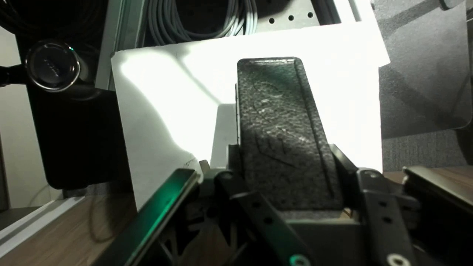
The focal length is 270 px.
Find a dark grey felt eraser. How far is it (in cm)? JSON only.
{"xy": [273, 99], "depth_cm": 16.6}
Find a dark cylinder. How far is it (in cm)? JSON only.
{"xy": [54, 66], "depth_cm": 28.5}
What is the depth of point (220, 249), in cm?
65.1
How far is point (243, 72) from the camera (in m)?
0.179
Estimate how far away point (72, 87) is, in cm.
29.5
